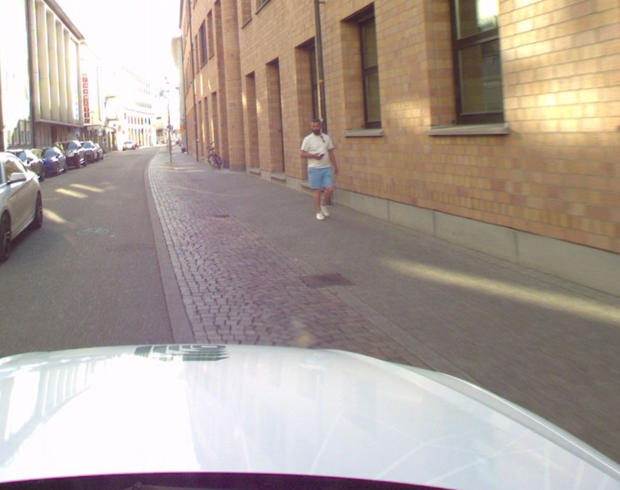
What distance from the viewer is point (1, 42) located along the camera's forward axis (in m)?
25.2

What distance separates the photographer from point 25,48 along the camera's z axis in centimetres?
3057

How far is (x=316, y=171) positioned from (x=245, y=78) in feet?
33.1

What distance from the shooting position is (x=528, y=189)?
638cm

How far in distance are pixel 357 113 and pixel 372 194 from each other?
1.71 m

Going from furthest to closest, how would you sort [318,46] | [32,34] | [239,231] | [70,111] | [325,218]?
[70,111] → [32,34] → [318,46] → [325,218] → [239,231]

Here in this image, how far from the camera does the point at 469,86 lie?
26.3 feet

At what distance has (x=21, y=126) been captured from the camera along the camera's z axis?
29477 mm

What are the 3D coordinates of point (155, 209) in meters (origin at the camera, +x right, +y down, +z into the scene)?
(-3.26, -0.68, 11.58)

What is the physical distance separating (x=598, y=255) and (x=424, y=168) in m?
2.92

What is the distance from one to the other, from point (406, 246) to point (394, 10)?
3.47 m

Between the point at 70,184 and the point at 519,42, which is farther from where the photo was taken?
the point at 70,184

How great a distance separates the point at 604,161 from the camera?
17.8ft

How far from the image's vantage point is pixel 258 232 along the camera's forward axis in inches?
360

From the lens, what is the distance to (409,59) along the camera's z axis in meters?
8.11

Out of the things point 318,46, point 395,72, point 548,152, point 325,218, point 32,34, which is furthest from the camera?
point 32,34

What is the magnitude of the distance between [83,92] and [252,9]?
136ft

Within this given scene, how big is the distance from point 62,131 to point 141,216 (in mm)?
39138

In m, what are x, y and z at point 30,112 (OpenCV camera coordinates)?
(-17.31, -7.80, 31.47)

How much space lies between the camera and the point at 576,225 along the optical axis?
5.86 meters

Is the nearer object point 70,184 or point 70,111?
point 70,184

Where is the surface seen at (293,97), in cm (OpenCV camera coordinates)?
(-40, -355, 1367)
